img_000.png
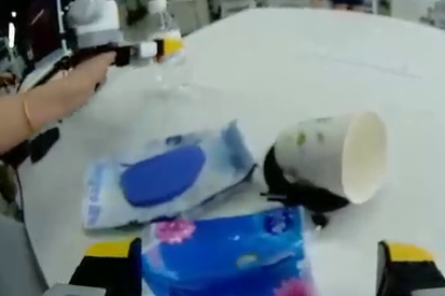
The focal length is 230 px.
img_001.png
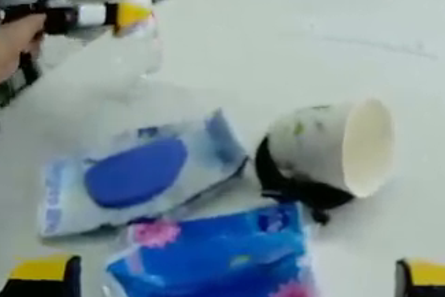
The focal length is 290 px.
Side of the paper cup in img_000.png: right.
